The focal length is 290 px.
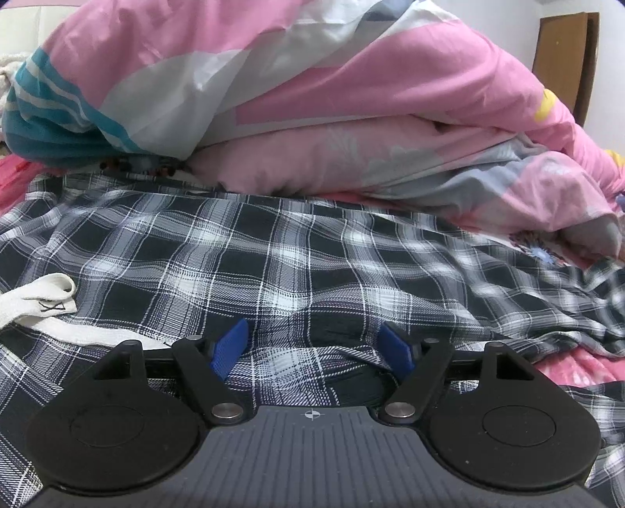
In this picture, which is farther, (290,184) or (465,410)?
(290,184)

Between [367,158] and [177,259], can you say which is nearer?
[177,259]

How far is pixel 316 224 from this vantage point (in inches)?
9.98

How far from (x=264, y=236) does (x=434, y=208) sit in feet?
0.789

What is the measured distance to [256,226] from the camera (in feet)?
0.729

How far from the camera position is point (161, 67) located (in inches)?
7.25

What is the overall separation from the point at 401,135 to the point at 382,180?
5.7 centimetres

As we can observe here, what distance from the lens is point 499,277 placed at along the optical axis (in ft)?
0.830

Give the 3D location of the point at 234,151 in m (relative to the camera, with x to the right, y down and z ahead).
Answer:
(-0.081, -0.106, 0.277)

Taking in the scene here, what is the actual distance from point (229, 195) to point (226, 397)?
22.5 cm

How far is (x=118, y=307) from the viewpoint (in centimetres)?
13.1

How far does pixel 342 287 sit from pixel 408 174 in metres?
0.207

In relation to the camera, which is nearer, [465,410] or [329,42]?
[465,410]

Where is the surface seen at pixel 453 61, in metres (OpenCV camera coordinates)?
(0.147, -0.207, 0.234)

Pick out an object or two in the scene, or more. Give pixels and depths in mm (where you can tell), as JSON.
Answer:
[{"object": "brown door", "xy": [566, 59]}, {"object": "white strap", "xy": [43, 297]}, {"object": "plaid shirt", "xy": [281, 254], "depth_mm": 197}, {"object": "bulky pink quilt", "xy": [352, 98], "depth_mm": 241}]

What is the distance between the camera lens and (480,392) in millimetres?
62

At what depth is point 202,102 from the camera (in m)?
0.211

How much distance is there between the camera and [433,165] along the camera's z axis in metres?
0.317
